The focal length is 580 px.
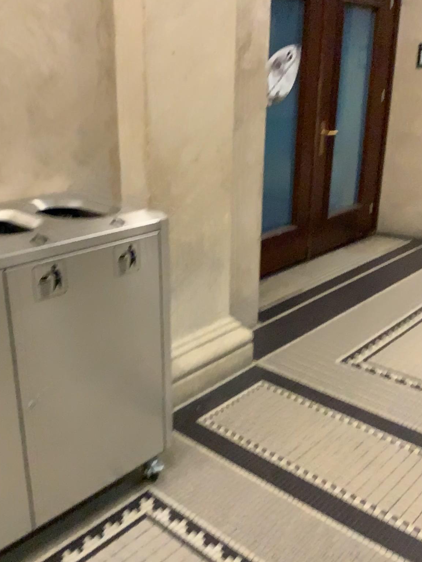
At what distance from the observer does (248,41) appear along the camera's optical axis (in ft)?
9.50

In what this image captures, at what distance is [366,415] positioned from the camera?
2636 millimetres

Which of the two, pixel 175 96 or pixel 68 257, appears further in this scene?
pixel 175 96

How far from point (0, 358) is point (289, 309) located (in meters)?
2.49

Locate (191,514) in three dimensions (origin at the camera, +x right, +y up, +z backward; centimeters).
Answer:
(-7, -81, -203)

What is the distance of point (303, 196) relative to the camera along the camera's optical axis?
459 centimetres

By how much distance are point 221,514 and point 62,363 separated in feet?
2.62

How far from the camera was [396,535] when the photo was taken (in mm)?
1948

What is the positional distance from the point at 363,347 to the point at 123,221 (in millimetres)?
1913

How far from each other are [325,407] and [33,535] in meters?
1.38

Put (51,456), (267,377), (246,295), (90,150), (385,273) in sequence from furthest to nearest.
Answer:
(385,273), (246,295), (267,377), (90,150), (51,456)

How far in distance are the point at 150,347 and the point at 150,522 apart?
592 millimetres

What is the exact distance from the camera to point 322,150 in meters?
4.67

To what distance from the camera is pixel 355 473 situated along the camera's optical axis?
2.25 meters

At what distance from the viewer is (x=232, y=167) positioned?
9.99 feet

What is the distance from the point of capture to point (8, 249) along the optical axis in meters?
1.57

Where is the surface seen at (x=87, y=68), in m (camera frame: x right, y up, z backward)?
(-0.47, 0.81, -2.23)

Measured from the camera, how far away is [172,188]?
97.4 inches

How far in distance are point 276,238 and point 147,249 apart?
2.72 metres

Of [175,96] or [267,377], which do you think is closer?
[175,96]

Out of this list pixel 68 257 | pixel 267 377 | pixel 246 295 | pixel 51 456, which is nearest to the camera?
pixel 68 257

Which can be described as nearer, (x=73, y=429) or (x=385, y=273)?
(x=73, y=429)

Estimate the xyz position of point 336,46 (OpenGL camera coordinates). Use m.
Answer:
(0.97, 1.82, -4.52)
